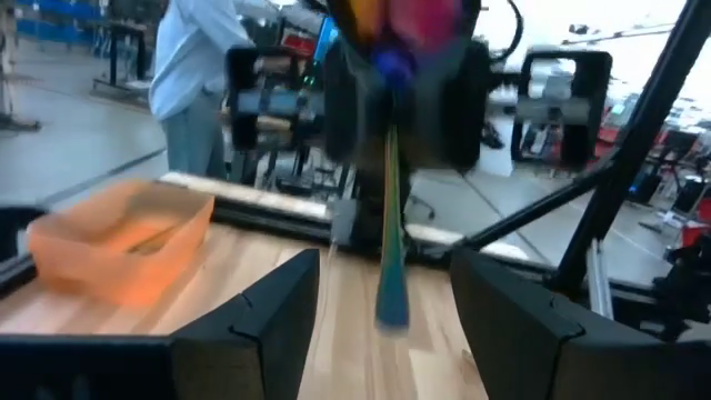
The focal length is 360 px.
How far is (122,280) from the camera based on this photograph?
13.83 inches

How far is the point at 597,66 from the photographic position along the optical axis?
0.528 feet

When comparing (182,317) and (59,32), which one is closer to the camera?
(182,317)

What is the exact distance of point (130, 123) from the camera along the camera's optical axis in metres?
4.08

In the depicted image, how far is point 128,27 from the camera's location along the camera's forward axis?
4978mm

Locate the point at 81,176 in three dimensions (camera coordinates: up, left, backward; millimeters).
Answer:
(201, 2066, -2661)

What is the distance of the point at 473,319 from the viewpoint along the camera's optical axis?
89mm

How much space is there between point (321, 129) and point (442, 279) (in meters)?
0.45

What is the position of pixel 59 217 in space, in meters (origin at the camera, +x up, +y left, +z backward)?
(-0.015, 0.323, -0.385)

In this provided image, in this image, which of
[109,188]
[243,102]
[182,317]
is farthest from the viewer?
[109,188]

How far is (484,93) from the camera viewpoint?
0.513ft

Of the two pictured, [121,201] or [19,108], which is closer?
[121,201]

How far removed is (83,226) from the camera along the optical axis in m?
0.42

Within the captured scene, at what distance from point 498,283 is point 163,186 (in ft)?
1.78

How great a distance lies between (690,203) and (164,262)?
4925mm

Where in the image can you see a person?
(199, 77)

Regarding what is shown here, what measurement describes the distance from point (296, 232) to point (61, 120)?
4.31m

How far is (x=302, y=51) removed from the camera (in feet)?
0.63
